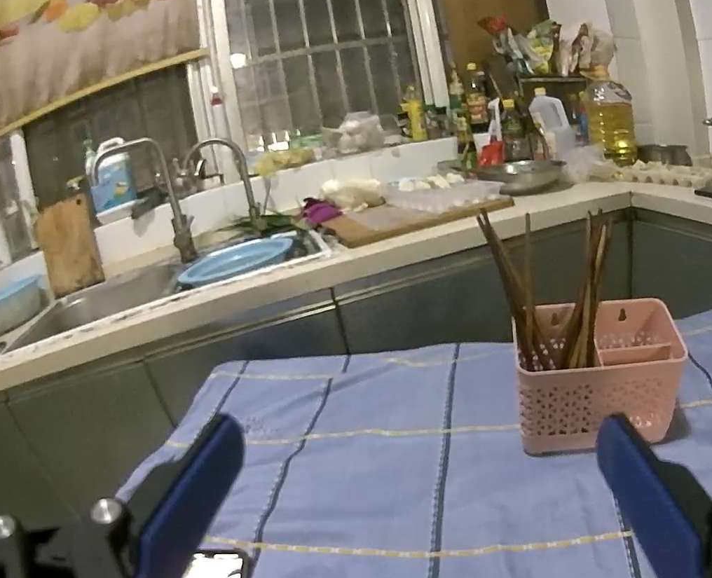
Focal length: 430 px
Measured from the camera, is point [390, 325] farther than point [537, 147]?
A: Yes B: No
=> B
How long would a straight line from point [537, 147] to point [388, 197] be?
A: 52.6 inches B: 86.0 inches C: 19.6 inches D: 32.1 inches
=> C
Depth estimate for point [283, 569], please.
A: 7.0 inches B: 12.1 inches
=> B
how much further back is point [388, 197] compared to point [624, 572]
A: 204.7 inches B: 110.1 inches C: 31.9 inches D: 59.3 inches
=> C
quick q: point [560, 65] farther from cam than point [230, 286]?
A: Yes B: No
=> A
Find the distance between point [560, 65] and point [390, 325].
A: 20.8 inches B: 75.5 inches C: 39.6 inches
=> C
